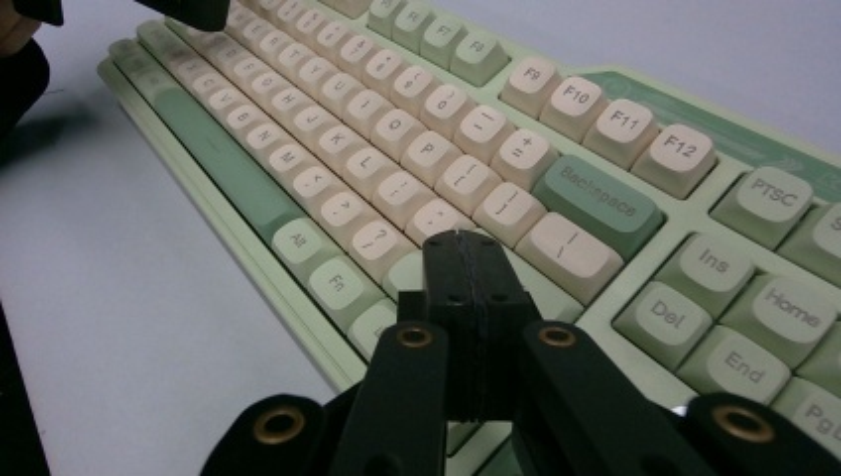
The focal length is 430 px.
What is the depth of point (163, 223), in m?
0.204
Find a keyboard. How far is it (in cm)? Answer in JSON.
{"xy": [358, 127], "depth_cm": 17.7}
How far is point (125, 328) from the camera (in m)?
0.177
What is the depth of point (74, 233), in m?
0.212
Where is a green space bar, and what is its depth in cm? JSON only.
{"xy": [266, 207], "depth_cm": 16.2}
